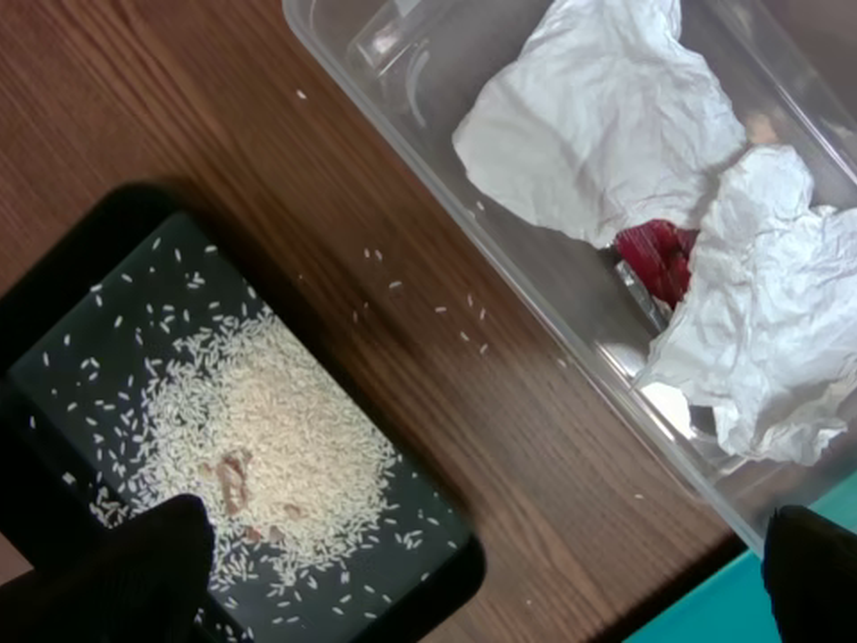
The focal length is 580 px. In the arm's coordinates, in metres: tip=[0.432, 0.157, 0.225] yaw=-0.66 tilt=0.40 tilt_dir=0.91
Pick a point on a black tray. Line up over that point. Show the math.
Black tray: at (8, 440)
Spot straight below the gripper: (488, 358)
Gap right in the picture ≈ -0.276 m
Gap up in the picture ≈ -0.050 m
Picture right, in the arm's axes = (cos(yaw), sin(yaw)) = (cos(-0.66), sin(-0.66)) = (0.790, -0.613)
Picture up, in the arm's axes = (-sin(yaw), cos(yaw)) = (0.613, 0.790)
Move = gap right · picture right + gap up · picture up = -0.276 · (0.790, -0.613) + (-0.050) · (0.613, 0.790) = (-0.249, 0.130) m
Target = tip + move = (0.432, 0.157) + (-0.249, 0.130) = (0.183, 0.287) m
Distance to move = √((-0.249)² + 0.130²) = 0.281 m
Lined up before the move (within 0.02 m)? 0.281 ≥ 0.02, so no
